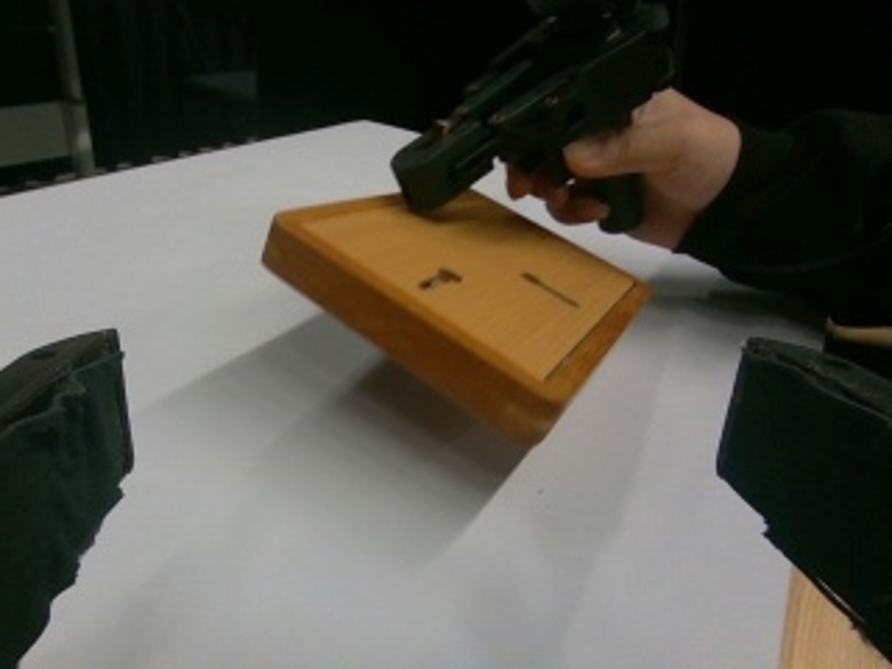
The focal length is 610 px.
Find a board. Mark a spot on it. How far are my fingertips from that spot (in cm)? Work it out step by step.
Where the fingertips would meet: pixel (422, 369), depth ≈ 11.2 cm
Board: pixel (475, 299), depth ≈ 21.5 cm
Ahead = object depth - fingertip depth = 21.5 - 11.2 = 10.3 cm
Right of the fingertips ≈ 2.8 cm
Down from the fingertips ≈ -1.9 cm
Total distance = √(ahead² + right² + down²) = √(10.3² + 2.8² + (-1.9)²) = 10.8 cm
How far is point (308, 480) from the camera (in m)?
0.213
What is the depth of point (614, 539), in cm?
20.2
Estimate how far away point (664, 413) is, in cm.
26.8
